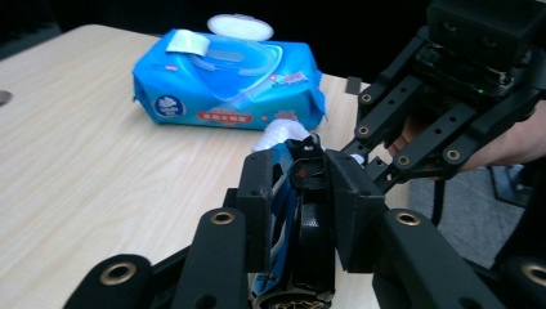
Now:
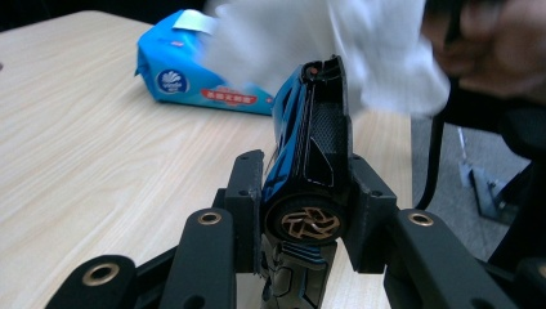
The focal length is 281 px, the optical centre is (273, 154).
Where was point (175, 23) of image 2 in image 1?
[168, 46]
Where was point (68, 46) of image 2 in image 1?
[71, 68]
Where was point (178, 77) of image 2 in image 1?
[174, 102]
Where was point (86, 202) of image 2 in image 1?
[95, 236]
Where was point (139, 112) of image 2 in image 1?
[141, 136]
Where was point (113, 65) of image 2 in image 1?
[114, 85]
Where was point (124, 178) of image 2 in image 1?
[128, 208]
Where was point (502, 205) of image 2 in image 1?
[520, 187]
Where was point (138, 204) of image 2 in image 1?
[142, 234]
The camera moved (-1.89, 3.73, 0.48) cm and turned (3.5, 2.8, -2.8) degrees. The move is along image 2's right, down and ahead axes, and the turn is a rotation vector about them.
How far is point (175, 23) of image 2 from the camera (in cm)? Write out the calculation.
Match in image 1: (168, 46)
Lens distortion: small
With the camera's turn undone = (168, 46) rotated by (-3.5, -2.8, 2.8) degrees = (160, 58)
Shift in y = 58 − 23 = 35 px
Pixels from centre = 58 − 154 = -96 px
Depth = (focal length × move down − pixels from centre × move ahead) ÷ shift = (281 × 3.73 − (-96) × 0.48) ÷ 35 = (1048.13 − (-46.08)) ÷ 35 = 1094.21 ÷ 35 = 31.3 cm
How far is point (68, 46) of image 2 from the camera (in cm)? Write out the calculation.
Match in image 1: (71, 68)
Lens distortion: small
With the camera's turn undone = (71, 68) rotated by (-3.5, -2.8, 2.8) degrees = (58, 73)
Shift in y = 73 − 46 = 27 px
Pixels from centre = 73 − 154 = -81 px
Depth = (focal length × move down − pixels from centre × move ahead) ÷ shift = (281 × 3.73 − (-81) × 0.48) ÷ 27 = (1048.13 − (-38.88)) ÷ 27 = 1087.01 ÷ 27 = 40.3 cm
